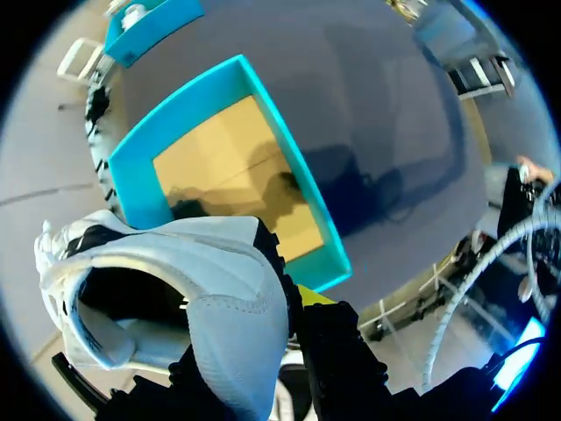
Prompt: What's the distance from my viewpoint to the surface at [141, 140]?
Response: Roughly 25.6 centimeters from the viewpoint.

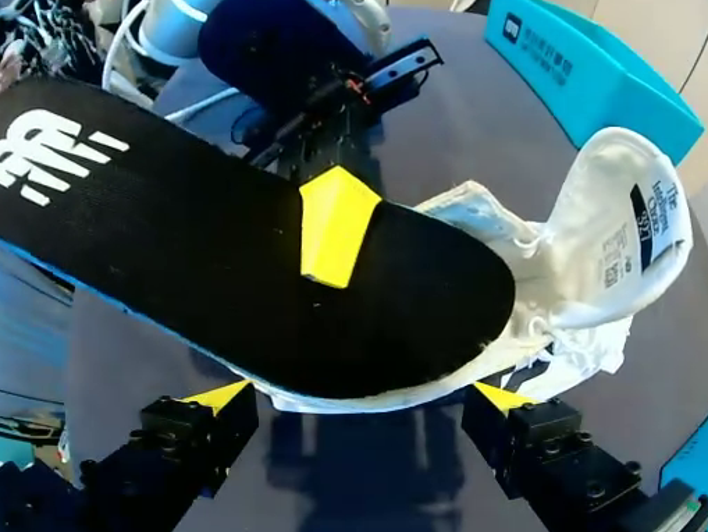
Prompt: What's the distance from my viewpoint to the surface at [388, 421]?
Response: Roughly 17.7 centimeters from the viewpoint.

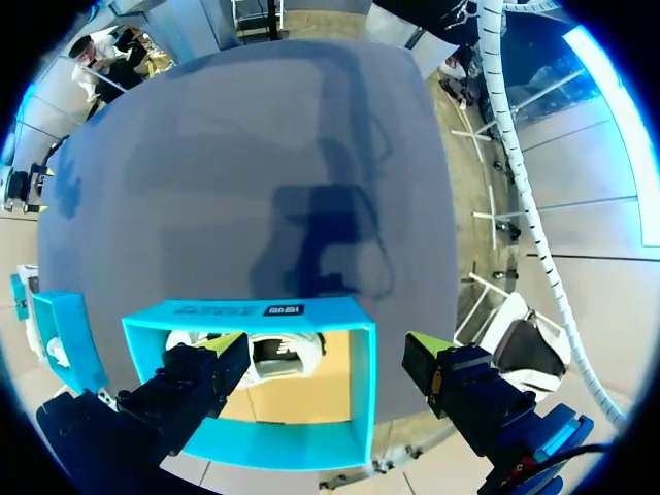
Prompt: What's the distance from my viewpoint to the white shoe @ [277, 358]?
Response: Roughly 31.0 centimeters from the viewpoint.

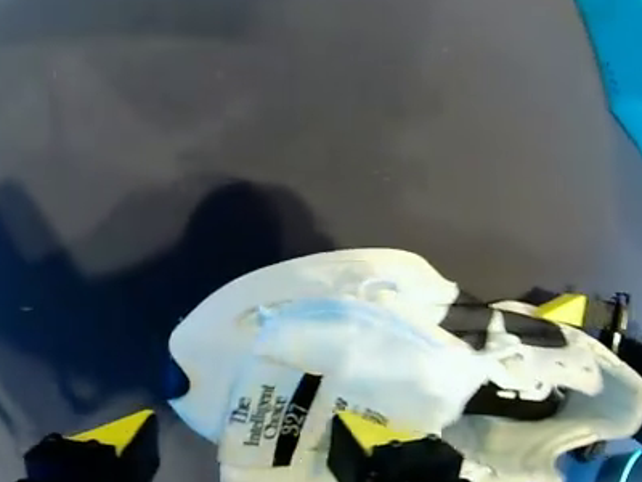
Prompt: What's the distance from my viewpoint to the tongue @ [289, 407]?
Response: Roughly 10.5 centimeters from the viewpoint.

